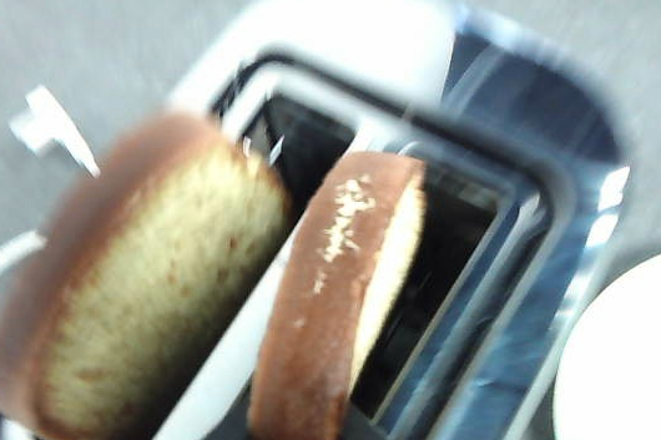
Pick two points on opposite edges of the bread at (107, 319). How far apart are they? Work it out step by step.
True span: about 9.7 cm
Endpoints: (33, 431), (226, 140)
Span in the image = sqrt((226 - 33)^2 + (431 - 140)^2) = 349 px
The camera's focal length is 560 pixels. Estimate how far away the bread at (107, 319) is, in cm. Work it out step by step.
Depth = focal length * true span / span in the image = 560 * 9.7 / 349 = 15.6 cm
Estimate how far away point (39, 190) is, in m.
0.426
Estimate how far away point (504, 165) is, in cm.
17.7
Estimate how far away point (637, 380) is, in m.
0.316
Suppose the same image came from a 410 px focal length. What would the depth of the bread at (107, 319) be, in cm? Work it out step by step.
Depth = focal length * true span / span in the image = 410 * 9.7 / 349 = 11.4 cm
